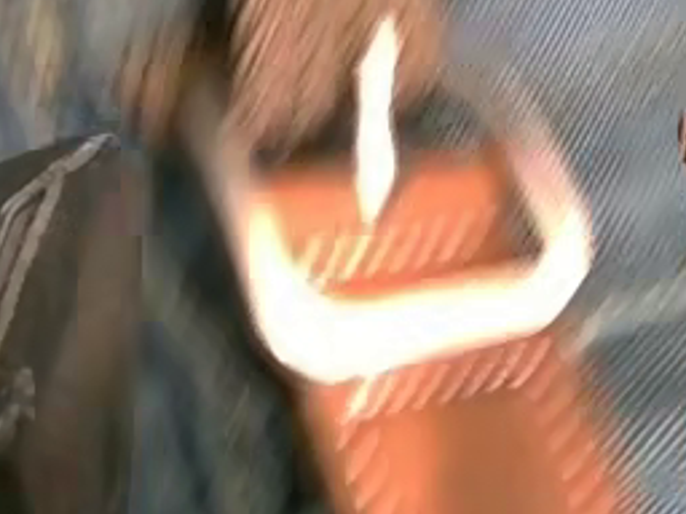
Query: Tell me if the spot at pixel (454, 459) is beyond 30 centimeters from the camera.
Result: no
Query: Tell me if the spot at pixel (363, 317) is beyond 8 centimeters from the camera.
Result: yes
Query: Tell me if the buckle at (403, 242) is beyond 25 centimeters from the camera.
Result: no
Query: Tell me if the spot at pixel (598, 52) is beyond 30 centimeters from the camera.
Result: no
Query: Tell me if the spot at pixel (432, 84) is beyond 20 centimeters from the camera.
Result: no
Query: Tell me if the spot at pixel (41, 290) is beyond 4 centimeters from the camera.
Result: yes
